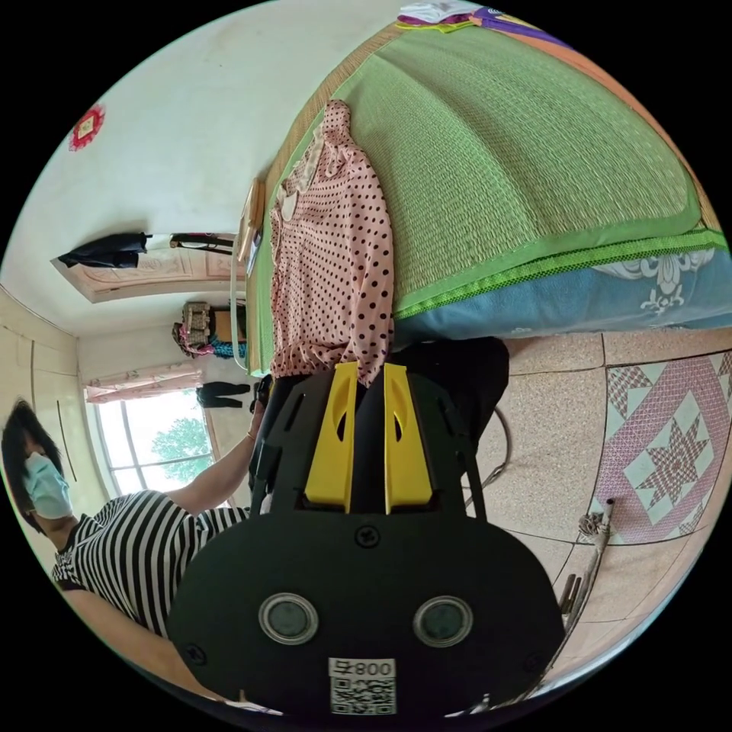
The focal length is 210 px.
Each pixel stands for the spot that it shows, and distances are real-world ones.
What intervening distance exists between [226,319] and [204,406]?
56.47 inches

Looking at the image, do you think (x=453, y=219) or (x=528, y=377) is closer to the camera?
(x=453, y=219)

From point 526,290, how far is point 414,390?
5.42 inches

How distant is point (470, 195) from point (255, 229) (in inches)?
40.61

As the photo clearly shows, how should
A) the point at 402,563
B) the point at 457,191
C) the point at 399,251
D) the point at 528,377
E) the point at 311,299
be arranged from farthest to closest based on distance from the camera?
the point at 528,377 > the point at 311,299 > the point at 399,251 > the point at 457,191 > the point at 402,563

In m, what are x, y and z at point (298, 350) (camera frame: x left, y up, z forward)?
(0.135, 0.040, 0.400)

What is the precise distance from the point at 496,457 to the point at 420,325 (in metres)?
0.712

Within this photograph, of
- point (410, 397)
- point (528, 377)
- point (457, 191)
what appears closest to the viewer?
point (410, 397)

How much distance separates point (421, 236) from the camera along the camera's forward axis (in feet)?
0.658

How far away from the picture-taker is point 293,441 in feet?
0.240

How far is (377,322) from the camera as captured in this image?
249 millimetres

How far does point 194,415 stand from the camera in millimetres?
2770

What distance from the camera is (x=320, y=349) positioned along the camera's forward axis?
0.370m

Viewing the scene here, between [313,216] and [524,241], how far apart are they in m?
0.426

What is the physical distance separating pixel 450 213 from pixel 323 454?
0.750 ft

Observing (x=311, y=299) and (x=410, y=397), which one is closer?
(x=410, y=397)

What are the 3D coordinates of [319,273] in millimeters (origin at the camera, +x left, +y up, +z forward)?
(94, 186, 379)

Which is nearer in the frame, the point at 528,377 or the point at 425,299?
the point at 425,299

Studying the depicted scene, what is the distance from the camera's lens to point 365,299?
243mm

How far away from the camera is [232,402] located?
9.662 feet

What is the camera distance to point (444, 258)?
0.183 m

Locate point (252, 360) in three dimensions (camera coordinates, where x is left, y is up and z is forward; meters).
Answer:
(0.615, 0.056, 1.044)

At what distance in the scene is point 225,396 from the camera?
2.883 meters
